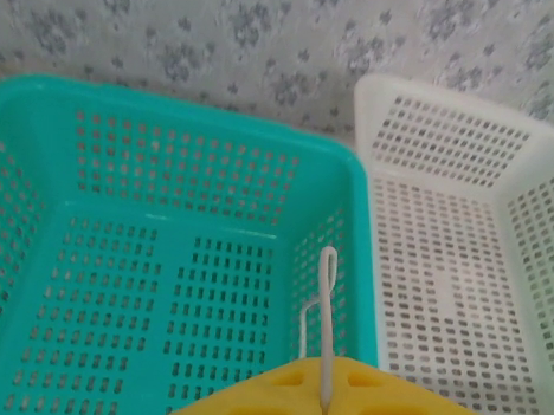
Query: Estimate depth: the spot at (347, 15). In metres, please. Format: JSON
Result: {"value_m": 0.423}
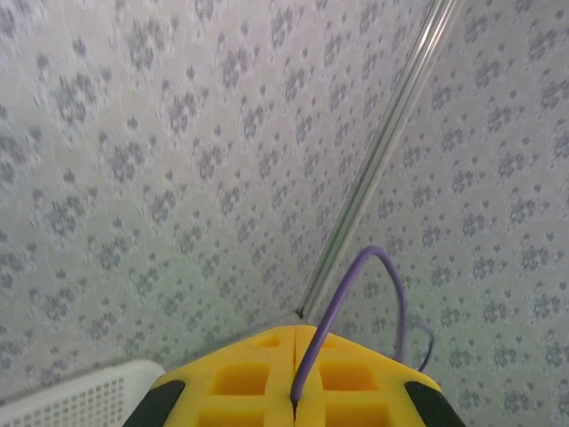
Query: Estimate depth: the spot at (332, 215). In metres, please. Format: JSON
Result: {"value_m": 0.827}
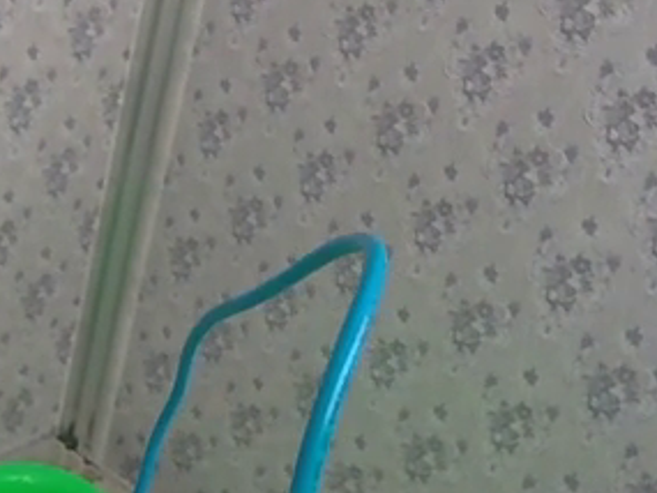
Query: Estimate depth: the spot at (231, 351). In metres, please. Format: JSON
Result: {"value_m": 0.879}
